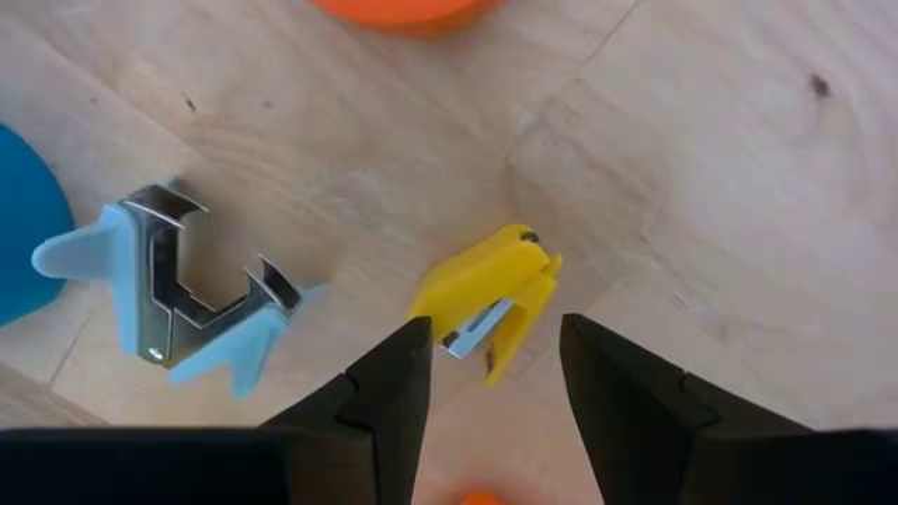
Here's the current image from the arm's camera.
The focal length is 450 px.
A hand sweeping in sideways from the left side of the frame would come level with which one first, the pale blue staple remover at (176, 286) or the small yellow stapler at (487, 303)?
The pale blue staple remover
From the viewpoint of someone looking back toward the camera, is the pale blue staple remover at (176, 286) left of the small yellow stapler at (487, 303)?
No
